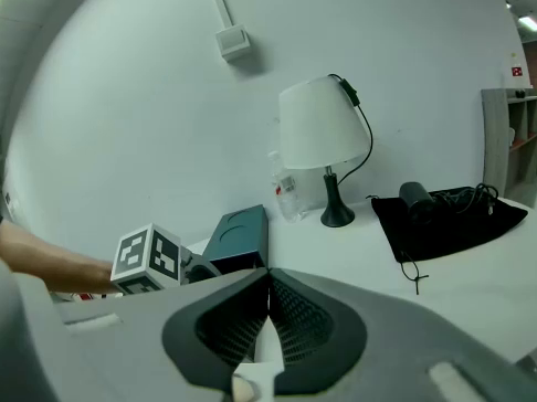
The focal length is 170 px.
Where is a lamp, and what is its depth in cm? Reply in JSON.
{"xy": [319, 122], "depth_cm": 30.1}
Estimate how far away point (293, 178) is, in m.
0.509
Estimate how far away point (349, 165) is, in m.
0.498
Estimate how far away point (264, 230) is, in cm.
46.3
